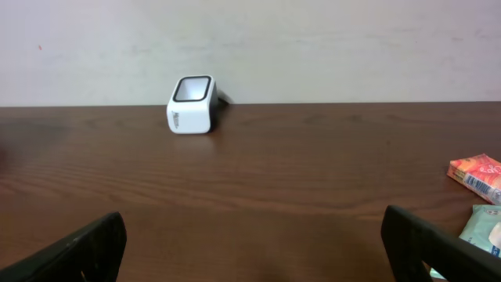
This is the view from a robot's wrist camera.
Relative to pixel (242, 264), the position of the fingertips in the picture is higher.
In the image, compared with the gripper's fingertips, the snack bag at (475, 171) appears higher.
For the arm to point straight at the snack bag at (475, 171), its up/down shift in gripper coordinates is 102 mm down.
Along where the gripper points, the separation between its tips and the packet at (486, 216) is 144 mm.
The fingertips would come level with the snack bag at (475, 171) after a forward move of 212 mm.
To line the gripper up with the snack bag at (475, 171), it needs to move 296 mm right.
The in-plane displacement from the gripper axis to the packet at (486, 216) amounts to 257 mm right and 117 mm down.
